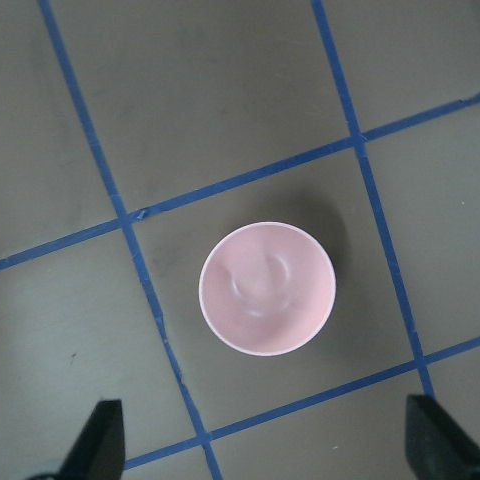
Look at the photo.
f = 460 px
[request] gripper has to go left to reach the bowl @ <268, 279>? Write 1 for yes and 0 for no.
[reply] 0
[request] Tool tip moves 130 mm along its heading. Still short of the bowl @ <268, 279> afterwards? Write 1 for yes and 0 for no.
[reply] 1
